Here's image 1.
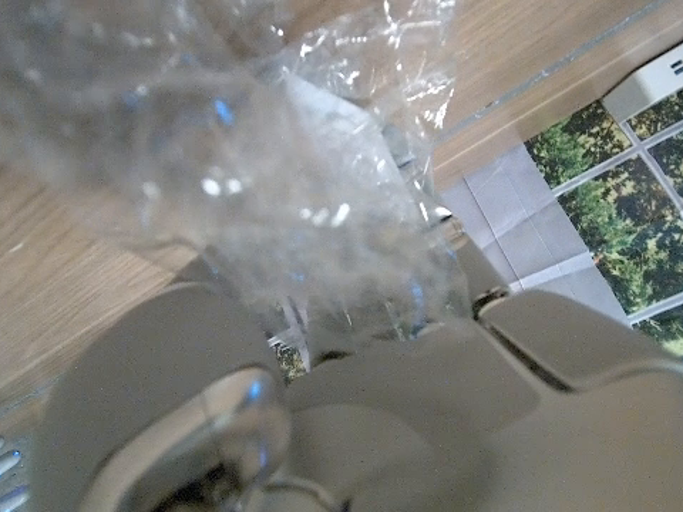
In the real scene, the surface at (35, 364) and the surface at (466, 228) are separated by 56.1 centimeters, point to point.
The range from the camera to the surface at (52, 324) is 22.2 centimeters.
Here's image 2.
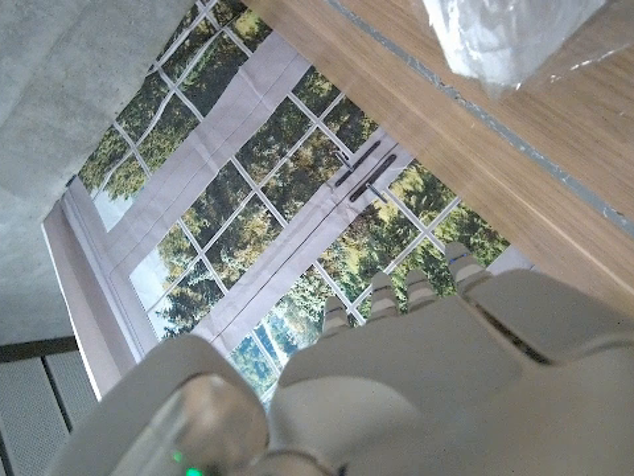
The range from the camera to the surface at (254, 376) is 62.2 centimeters.
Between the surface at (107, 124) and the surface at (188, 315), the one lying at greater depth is the surface at (107, 124).
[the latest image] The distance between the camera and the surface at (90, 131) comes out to 93.5 centimeters.
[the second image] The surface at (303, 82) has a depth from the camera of 71.1 centimeters.
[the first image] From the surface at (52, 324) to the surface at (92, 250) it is 11.0 centimeters.
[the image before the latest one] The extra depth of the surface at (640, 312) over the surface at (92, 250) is 29.8 centimeters.
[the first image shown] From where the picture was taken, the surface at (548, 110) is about 38.5 centimeters away.
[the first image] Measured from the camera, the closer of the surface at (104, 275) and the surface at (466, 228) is the surface at (104, 275).
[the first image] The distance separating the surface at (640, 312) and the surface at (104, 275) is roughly 64.0 centimeters.
